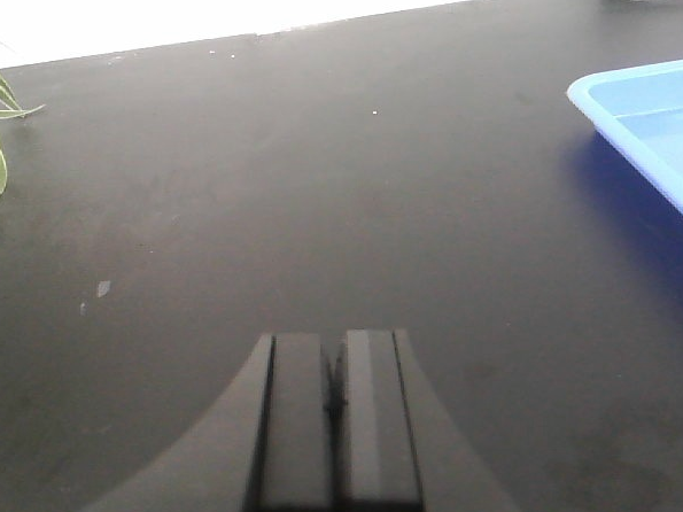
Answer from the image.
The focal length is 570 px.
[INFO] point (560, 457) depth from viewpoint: 22.9 cm
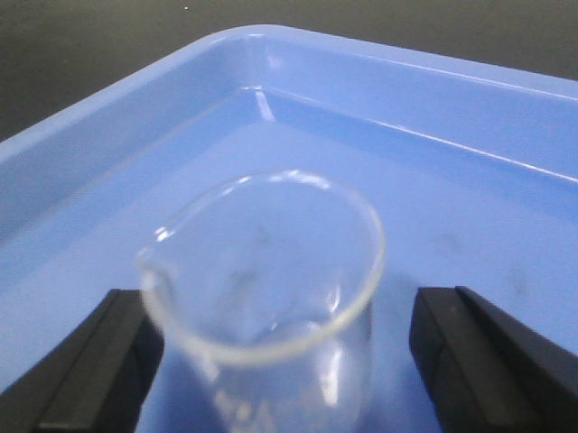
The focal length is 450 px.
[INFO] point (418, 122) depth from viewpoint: 19.9 cm
